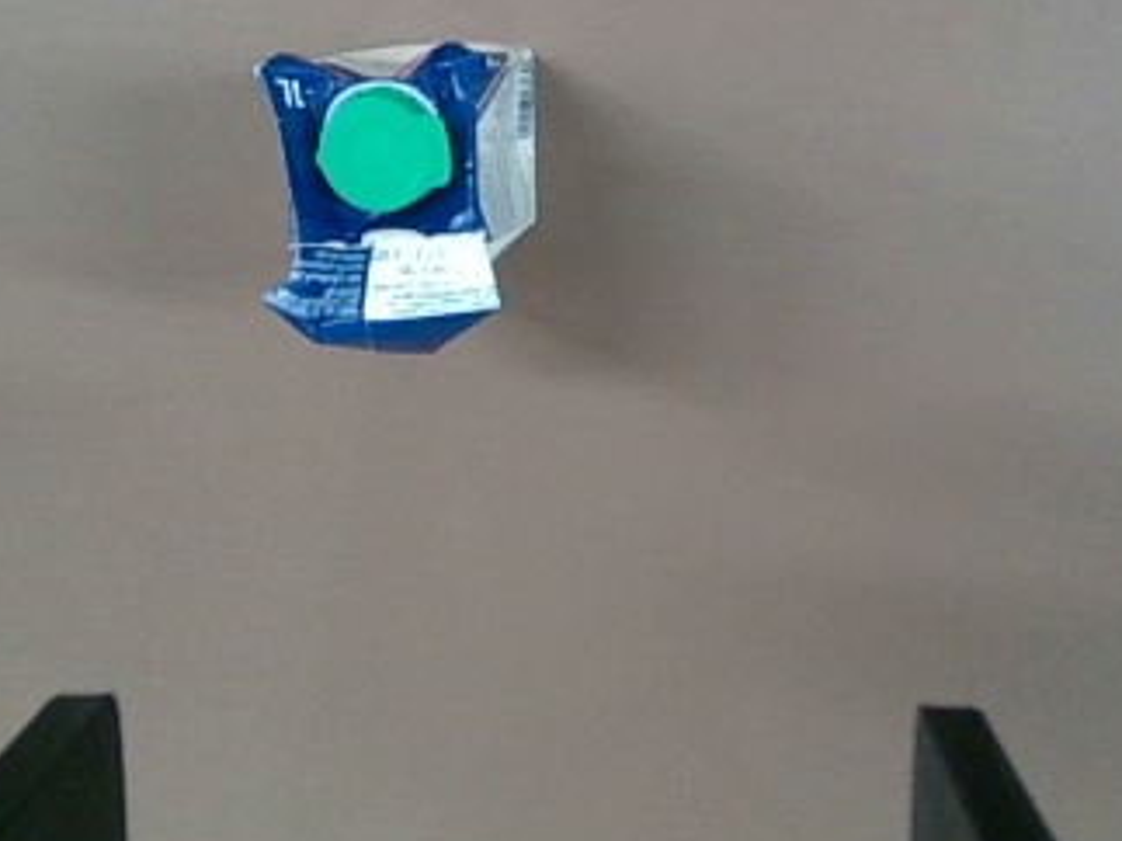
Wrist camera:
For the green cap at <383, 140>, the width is 3.3 cm.
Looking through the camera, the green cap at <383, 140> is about 34.9 cm away.
